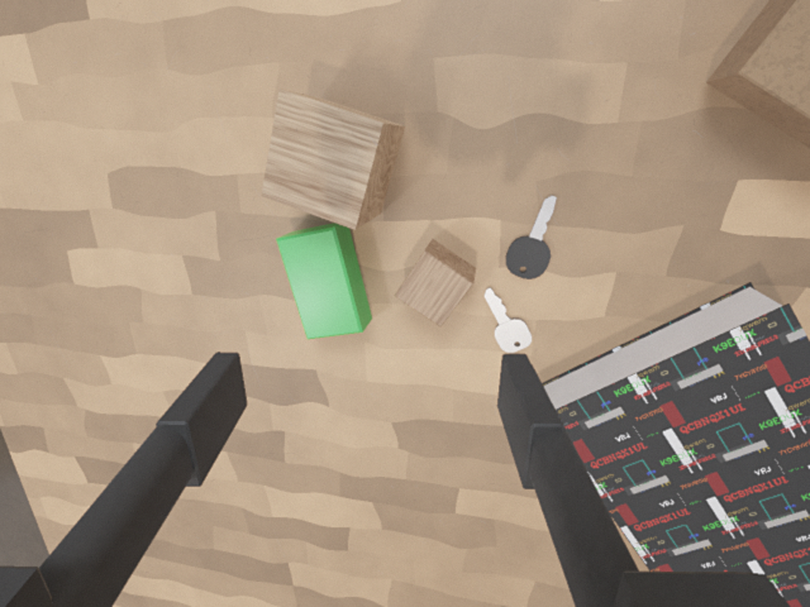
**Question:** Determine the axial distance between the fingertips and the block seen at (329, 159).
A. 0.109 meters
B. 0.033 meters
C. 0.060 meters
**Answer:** A.

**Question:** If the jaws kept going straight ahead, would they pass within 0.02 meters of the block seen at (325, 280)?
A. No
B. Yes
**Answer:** A.

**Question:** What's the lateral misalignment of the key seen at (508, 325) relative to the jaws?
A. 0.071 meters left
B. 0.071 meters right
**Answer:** B.

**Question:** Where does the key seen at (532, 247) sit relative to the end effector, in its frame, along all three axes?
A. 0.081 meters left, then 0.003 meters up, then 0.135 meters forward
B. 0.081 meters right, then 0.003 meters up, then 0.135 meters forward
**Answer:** B.

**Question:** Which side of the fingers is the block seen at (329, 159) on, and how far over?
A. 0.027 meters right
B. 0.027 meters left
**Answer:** B.

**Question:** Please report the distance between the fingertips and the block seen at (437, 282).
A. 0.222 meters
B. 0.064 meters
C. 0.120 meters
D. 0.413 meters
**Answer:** C.

